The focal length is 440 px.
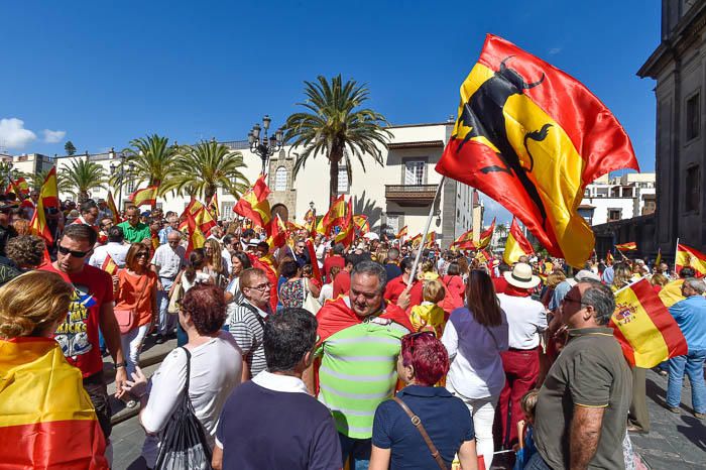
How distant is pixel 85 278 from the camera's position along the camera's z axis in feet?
10.3

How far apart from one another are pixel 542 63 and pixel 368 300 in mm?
2740

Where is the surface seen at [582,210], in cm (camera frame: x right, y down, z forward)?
(3285, -354, 6344)

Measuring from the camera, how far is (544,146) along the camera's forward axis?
3686 mm

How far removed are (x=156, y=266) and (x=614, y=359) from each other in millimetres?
6903

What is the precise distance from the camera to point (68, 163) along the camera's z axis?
5725 cm

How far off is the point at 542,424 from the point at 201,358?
1917 mm

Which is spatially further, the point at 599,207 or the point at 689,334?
the point at 599,207

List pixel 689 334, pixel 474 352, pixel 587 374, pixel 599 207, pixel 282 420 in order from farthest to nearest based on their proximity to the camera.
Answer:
pixel 599 207 > pixel 689 334 > pixel 474 352 > pixel 587 374 > pixel 282 420

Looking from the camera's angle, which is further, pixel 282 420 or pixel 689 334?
pixel 689 334

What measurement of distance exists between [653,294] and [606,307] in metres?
1.60

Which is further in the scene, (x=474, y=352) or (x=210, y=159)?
(x=210, y=159)

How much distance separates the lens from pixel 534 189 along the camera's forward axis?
3721 mm

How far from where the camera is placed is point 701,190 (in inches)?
802

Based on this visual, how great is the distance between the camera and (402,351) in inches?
93.1

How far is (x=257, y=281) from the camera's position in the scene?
349 centimetres

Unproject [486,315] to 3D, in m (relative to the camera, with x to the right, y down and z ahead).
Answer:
(1.13, 0.68, 3.73)

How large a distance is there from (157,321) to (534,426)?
727 cm

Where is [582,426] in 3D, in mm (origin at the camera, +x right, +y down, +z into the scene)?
(1136, 946, 2193)

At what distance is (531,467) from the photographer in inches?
99.4

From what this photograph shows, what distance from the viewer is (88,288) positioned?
3.12 m

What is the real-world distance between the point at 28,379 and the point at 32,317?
29 centimetres

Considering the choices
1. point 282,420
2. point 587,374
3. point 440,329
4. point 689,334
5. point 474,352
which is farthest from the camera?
point 689,334
